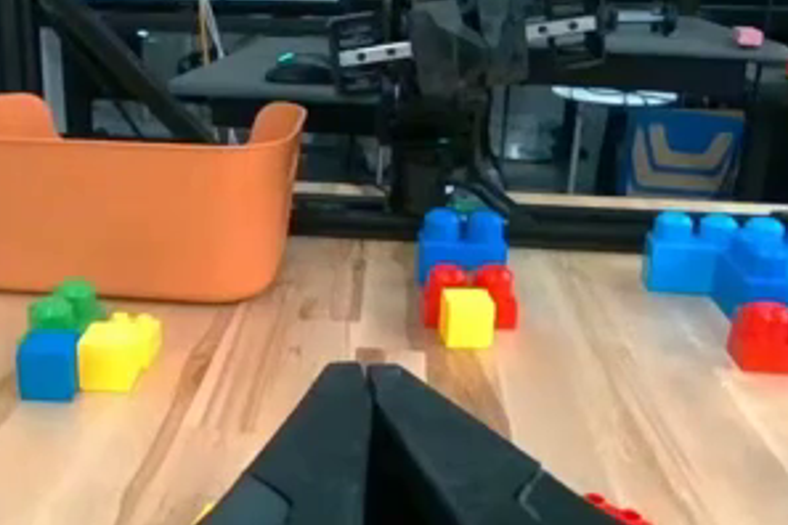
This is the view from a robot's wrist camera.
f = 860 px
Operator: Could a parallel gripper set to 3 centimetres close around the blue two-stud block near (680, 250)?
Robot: No.
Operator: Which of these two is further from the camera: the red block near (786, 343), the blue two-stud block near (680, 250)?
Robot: The blue two-stud block.
